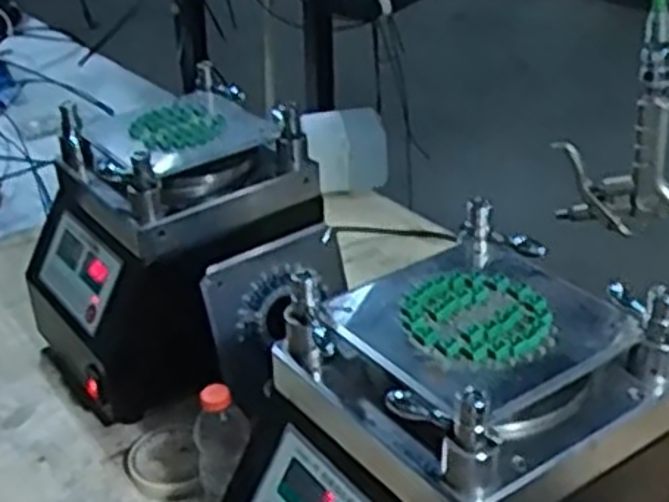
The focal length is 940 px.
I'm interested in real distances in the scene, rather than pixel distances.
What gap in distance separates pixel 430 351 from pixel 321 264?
0.42 metres

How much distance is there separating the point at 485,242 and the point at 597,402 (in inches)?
7.03

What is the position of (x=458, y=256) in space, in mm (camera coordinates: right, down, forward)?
(99, 5, 767)

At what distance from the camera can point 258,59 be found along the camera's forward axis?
181.6cm

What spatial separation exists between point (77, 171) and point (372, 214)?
22.09 inches

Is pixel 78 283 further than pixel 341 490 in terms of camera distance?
Yes

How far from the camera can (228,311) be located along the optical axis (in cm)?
98.5

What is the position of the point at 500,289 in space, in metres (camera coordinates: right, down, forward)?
(0.123, 0.028, 0.704)

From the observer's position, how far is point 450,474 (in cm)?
58.4

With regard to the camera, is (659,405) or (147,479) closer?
(659,405)

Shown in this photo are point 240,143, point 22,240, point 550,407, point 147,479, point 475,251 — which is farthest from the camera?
point 22,240

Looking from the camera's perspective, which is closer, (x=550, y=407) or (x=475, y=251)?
(x=550, y=407)

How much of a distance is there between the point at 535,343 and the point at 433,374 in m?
0.08

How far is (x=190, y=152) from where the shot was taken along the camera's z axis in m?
1.01

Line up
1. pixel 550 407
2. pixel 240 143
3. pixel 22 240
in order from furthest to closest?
pixel 22 240 → pixel 240 143 → pixel 550 407

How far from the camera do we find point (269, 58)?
1.80 m

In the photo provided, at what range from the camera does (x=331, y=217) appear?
1.46 m

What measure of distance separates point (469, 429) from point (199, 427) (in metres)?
0.37

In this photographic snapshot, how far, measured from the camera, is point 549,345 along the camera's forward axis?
0.64 m

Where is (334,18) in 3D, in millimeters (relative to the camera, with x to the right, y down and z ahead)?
(-1, -379, 1530)

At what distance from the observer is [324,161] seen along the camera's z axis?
1.51 m

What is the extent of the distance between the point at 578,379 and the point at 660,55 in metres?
0.25

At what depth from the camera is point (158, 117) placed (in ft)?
3.36
